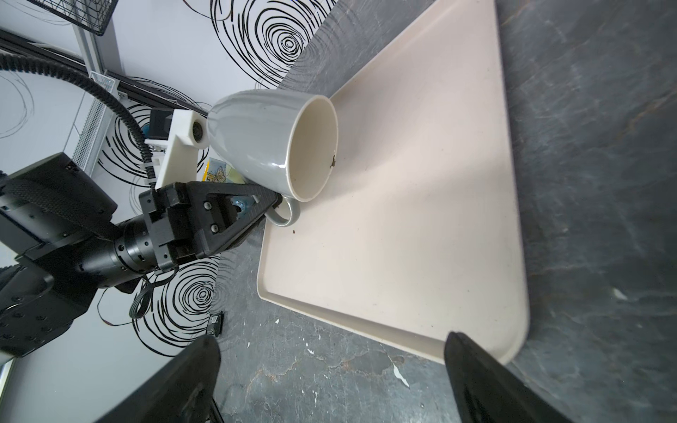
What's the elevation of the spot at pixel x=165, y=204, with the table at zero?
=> 16.9 cm
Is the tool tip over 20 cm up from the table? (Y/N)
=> N
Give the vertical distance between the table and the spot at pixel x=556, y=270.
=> 0.0 cm
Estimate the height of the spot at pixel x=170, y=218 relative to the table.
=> 16.3 cm
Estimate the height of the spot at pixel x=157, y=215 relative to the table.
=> 17.2 cm
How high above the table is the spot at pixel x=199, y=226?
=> 13.9 cm
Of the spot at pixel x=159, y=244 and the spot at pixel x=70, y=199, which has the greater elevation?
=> the spot at pixel x=70, y=199
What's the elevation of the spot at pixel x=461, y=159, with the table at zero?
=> 0.0 cm
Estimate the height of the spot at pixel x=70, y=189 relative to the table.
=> 23.6 cm
